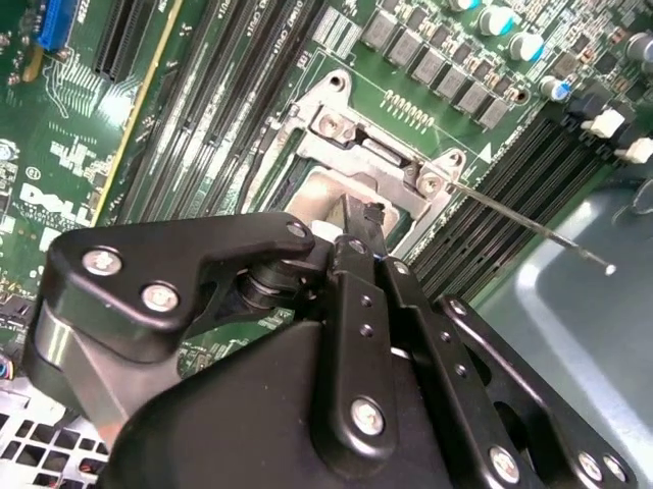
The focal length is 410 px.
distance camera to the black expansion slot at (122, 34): 12 cm
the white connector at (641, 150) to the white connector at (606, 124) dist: 2 cm
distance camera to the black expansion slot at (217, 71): 14 cm
